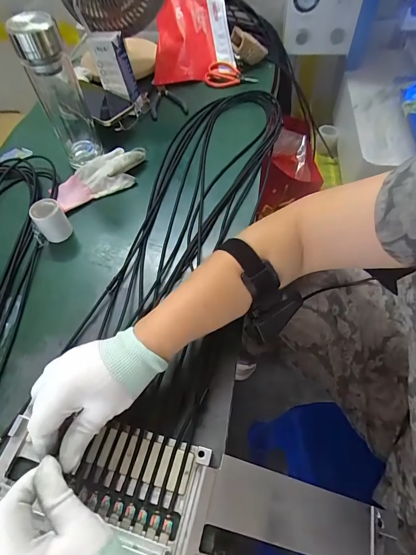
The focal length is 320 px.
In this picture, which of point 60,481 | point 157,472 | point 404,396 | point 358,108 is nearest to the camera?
point 60,481

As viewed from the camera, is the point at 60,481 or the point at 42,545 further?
the point at 60,481

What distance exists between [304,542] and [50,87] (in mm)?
645

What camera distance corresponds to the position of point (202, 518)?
0.281m

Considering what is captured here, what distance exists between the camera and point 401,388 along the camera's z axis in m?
0.407

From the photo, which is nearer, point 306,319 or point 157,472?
point 157,472

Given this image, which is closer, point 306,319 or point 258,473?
point 258,473

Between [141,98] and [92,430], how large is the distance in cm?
62.5

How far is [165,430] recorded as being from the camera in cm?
33.8

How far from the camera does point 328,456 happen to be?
60.0 cm

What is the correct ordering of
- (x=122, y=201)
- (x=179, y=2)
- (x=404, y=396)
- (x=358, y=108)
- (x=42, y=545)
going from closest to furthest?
(x=42, y=545)
(x=404, y=396)
(x=122, y=201)
(x=358, y=108)
(x=179, y=2)

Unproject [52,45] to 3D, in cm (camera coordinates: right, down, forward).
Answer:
(-21.3, -31.8, 44.0)

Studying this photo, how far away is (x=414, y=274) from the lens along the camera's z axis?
27.3cm

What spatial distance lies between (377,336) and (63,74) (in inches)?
22.27

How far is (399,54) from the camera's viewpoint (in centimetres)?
88.9

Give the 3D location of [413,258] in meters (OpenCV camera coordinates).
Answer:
(0.174, -0.016, 0.271)

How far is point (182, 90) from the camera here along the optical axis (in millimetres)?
681

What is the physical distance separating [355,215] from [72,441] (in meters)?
0.335

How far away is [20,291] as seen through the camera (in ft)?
1.427

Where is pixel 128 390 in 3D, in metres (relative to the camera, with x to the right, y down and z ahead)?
(-0.068, 0.098, 0.278)

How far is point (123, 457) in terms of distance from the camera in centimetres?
31.6

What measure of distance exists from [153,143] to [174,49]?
35.1cm

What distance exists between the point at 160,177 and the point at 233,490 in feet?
1.534
